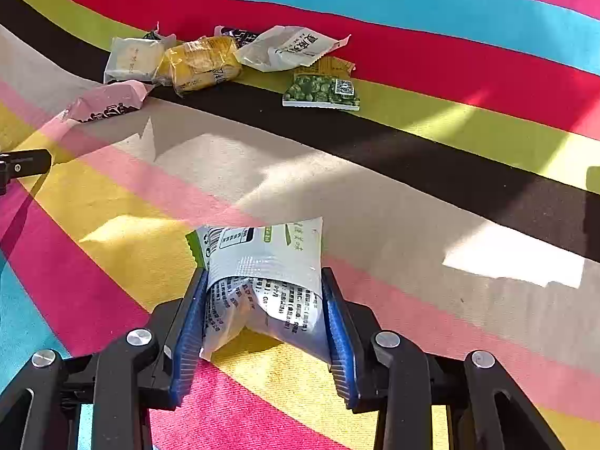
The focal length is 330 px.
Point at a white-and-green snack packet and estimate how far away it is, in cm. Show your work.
Pixel: (266, 268)
Edges: (207, 295), (321, 289)
Span in the image = √((321 - 207)² + (295 - 289)²) = 114 px
Actual span ≈ 3.6 cm
Distance from the camera = focal length × actual span / span in the image = 330 × 3.6 / 114 = 10.4 cm
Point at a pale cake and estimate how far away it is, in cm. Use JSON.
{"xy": [132, 58], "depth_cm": 26.9}
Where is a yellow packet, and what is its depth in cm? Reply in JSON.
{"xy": [203, 63], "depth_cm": 23.3}
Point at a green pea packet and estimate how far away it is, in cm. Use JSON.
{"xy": [322, 90], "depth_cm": 20.9}
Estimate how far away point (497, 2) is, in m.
0.183
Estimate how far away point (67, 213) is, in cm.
17.8
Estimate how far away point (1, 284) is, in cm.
14.6
